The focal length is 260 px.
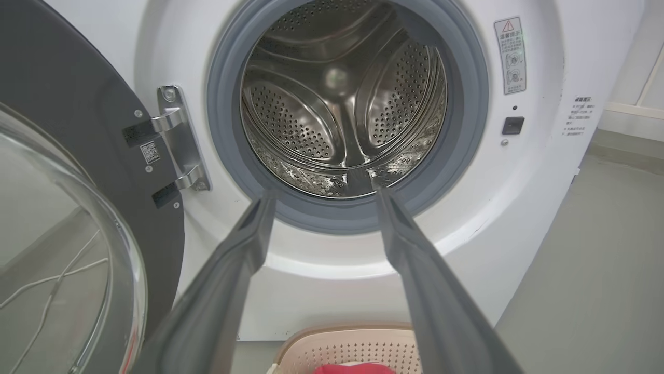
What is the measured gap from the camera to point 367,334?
0.44 metres

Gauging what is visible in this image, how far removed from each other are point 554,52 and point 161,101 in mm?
439

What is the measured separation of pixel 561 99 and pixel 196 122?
0.43 m

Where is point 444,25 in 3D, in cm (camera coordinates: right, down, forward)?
(11.7, -15.7, 25.6)

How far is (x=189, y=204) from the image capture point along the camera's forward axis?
0.36 metres

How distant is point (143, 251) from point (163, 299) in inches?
2.90

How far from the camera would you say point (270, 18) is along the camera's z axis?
0.841 feet

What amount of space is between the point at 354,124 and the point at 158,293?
0.57 metres

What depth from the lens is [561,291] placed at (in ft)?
2.04

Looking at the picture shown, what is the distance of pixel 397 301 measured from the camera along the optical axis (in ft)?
1.50

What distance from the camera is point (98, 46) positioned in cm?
25.3

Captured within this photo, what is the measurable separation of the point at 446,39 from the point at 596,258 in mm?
868

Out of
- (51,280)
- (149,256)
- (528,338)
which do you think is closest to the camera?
(51,280)

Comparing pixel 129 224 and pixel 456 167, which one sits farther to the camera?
pixel 456 167

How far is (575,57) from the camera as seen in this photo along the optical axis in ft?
0.83

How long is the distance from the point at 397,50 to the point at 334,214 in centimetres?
46.5

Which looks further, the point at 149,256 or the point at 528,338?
the point at 528,338

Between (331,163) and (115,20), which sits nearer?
(115,20)

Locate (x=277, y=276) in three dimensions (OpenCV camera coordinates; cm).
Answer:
(-8.8, 16.2, 42.3)

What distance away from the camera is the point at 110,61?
0.26 meters

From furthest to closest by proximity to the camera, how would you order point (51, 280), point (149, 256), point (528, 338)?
point (528, 338) → point (149, 256) → point (51, 280)

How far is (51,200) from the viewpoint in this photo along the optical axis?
19.0cm

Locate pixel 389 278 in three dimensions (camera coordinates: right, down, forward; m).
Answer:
(0.100, 0.167, 0.424)
